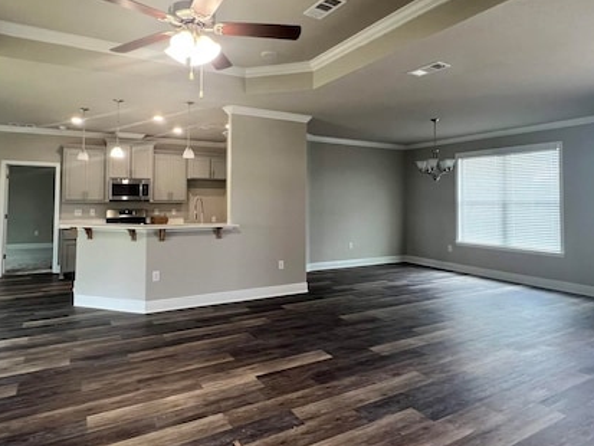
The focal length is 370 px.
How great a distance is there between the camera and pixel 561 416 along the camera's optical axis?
2709 millimetres

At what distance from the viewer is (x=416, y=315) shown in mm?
4784

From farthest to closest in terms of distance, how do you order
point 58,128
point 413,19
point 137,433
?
point 58,128 > point 413,19 > point 137,433

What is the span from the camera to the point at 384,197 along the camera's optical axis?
868 cm

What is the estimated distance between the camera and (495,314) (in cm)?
497

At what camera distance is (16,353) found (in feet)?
10.9

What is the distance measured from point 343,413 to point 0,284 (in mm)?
6078

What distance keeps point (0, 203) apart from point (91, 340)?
4325 mm

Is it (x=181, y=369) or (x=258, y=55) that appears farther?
(x=258, y=55)

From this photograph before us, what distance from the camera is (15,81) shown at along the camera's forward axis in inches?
146

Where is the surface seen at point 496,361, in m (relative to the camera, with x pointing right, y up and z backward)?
(1.71, -1.18, -3.53)

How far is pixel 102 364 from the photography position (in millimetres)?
3184

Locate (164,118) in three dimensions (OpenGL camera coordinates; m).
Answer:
(-2.15, 1.69, -5.75)

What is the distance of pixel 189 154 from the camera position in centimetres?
627

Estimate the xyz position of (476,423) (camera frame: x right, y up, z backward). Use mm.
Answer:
(1112, -1242, -2582)

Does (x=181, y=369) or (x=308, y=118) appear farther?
(x=308, y=118)

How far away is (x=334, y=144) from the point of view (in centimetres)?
791

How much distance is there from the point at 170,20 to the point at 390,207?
7367mm

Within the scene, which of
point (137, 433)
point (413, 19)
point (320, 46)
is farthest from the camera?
point (320, 46)

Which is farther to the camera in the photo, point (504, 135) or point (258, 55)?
point (504, 135)

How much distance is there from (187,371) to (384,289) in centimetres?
377

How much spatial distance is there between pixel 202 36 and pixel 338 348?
2.93m

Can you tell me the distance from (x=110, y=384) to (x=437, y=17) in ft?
12.3
